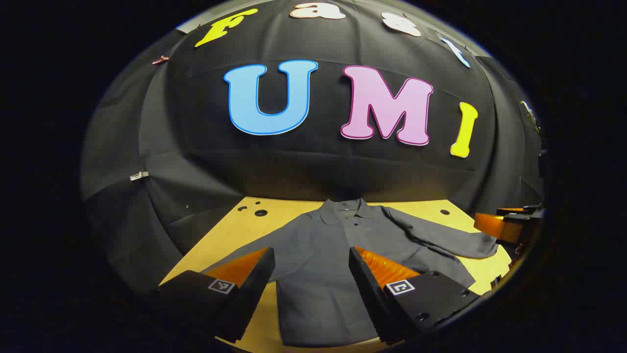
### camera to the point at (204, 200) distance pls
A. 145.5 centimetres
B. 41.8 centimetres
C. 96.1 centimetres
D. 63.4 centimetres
D

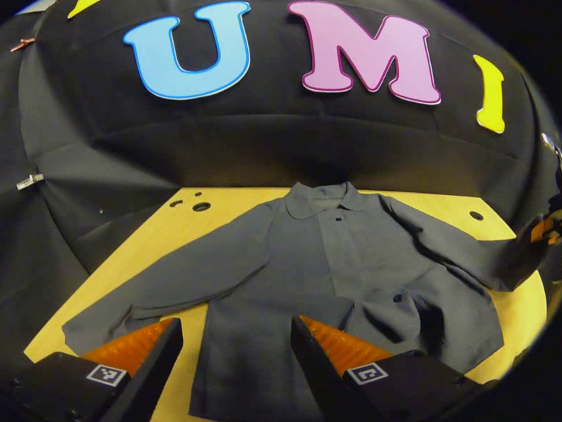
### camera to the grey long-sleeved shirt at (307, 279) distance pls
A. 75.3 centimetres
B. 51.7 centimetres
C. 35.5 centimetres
C

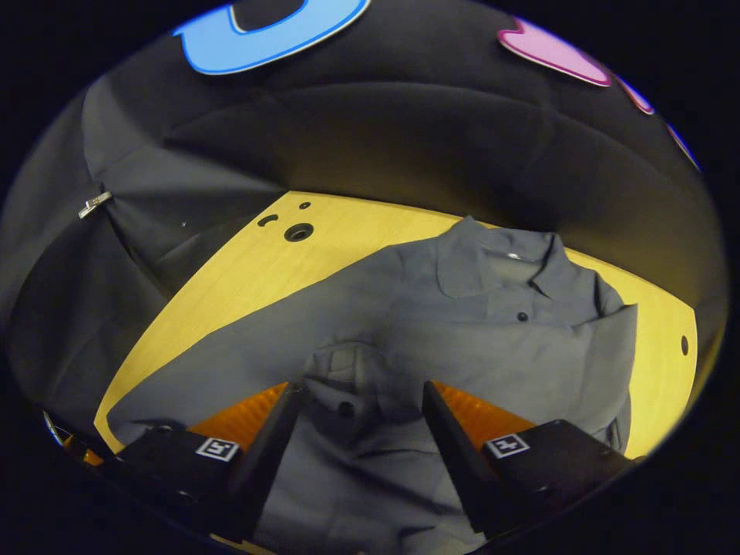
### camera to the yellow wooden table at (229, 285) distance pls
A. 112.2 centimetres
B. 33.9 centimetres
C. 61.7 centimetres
B

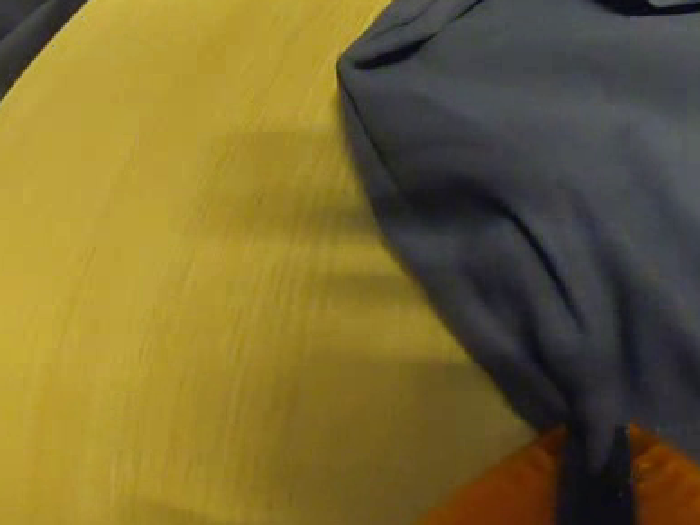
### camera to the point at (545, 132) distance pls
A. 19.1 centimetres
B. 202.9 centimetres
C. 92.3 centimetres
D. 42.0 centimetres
A

